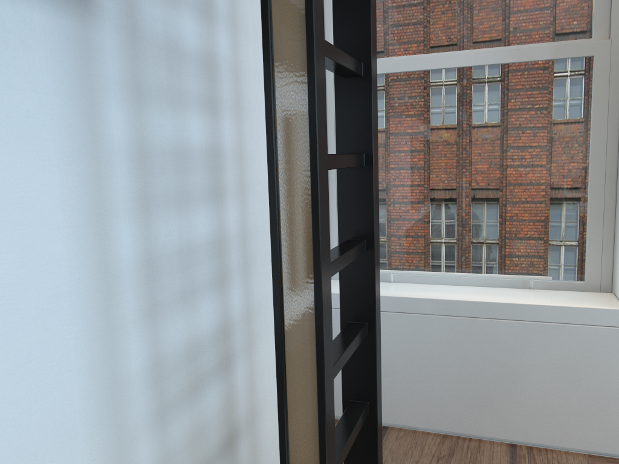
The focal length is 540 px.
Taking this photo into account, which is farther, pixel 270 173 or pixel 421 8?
pixel 421 8

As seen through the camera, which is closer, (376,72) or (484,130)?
(376,72)

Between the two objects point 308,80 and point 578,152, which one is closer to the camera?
point 308,80

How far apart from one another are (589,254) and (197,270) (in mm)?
1921

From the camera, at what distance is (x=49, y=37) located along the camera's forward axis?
113 cm

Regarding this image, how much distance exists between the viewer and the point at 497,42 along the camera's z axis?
2.63 m

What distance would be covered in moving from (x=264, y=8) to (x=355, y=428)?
118 cm

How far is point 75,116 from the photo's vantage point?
3.95 feet

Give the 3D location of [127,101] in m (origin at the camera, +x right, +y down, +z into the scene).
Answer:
(-0.46, -0.33, 1.37)

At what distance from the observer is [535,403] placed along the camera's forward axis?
96.5 inches

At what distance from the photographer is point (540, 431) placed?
2.46 metres

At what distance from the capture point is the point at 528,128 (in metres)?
2.61

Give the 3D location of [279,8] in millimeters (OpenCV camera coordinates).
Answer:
(-63, -474, 1135)

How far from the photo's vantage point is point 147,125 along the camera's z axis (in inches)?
57.0

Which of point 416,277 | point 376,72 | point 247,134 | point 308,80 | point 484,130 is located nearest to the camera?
point 308,80

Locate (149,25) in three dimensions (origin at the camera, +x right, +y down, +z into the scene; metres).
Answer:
(-0.43, -0.56, 1.45)

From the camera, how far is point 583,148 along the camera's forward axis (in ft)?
8.32

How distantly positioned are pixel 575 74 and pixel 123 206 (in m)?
2.17

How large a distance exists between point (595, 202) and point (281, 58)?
2004 mm

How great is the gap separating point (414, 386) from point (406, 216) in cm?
87

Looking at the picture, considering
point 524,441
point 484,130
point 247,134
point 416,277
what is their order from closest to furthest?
1. point 247,134
2. point 524,441
3. point 484,130
4. point 416,277

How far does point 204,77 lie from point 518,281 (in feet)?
6.14

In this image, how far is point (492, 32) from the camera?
263 cm
